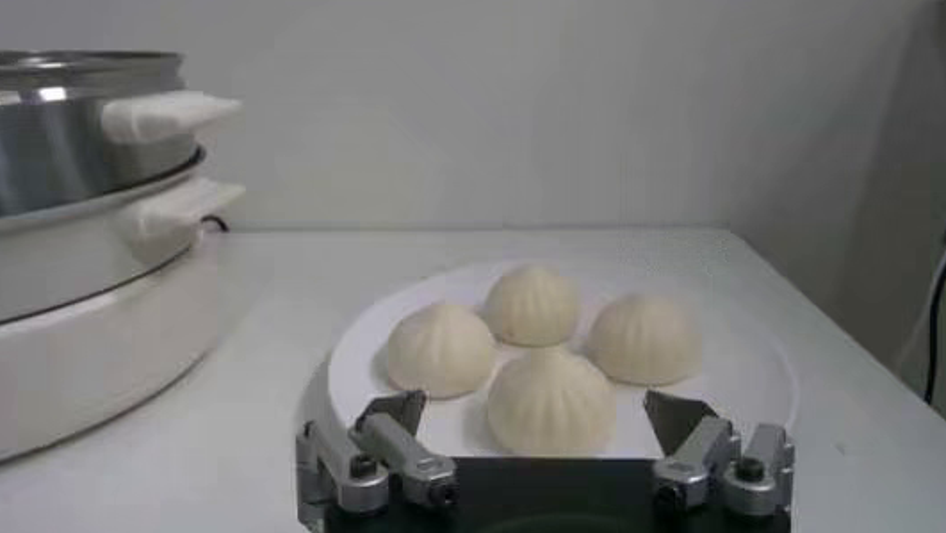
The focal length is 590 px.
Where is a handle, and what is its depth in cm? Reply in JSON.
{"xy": [143, 120], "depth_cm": 33.2}
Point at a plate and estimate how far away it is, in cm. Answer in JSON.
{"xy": [745, 384], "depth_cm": 39.0}
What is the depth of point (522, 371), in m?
0.344
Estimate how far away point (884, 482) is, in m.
0.330
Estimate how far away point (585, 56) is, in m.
0.671
